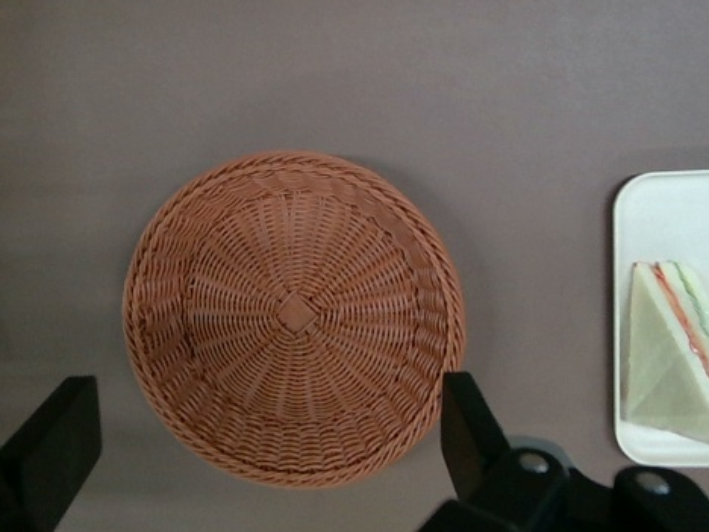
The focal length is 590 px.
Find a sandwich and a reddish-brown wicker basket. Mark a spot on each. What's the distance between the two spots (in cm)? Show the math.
Sandwich: at (688, 353), depth ~ 49.6 cm
Reddish-brown wicker basket: at (294, 316), depth ~ 54.2 cm
Gap across the image ~ 33.9 cm
Depth gap = 54.2 - 49.6 = 4.6 cm
Total distance = sqrt(gap across the image**2 + depth gap**2) = sqrt(33.9**2 + 4.6**2) = 34.2 cm
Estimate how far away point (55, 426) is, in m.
0.121
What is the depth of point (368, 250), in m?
0.526
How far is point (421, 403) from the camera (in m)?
0.502
